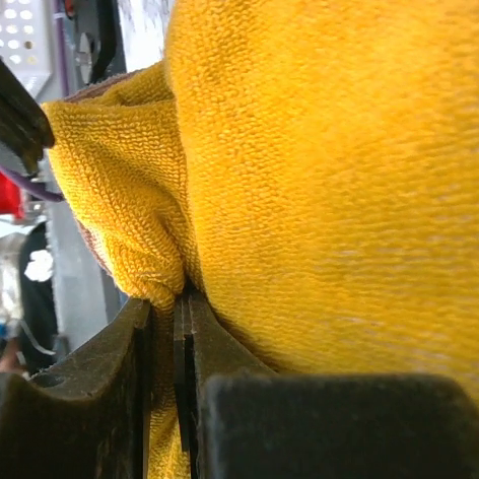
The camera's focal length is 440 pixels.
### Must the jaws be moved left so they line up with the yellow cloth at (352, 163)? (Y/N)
N

